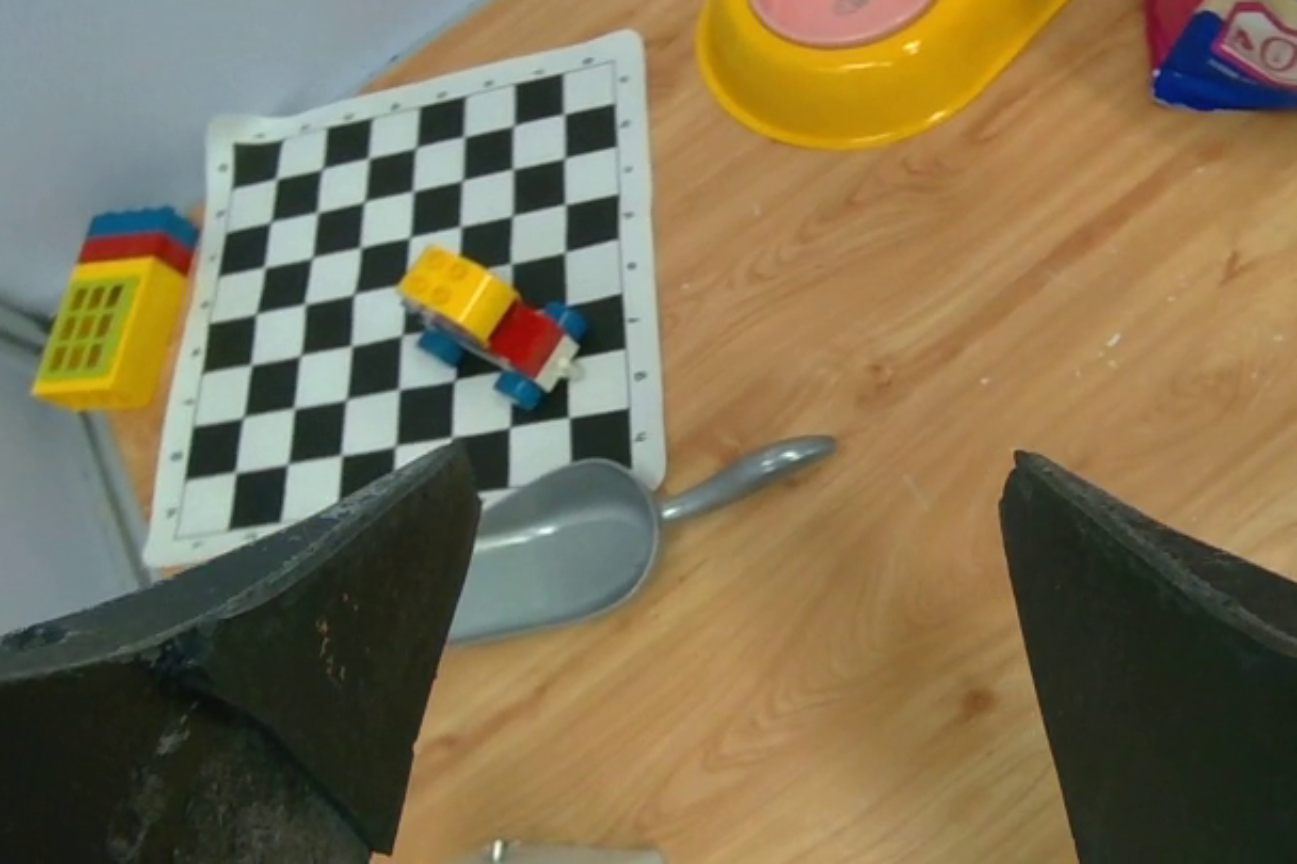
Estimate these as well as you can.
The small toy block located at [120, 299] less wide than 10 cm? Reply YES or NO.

YES

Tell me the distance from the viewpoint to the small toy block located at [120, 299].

Depth: 60.9 cm.

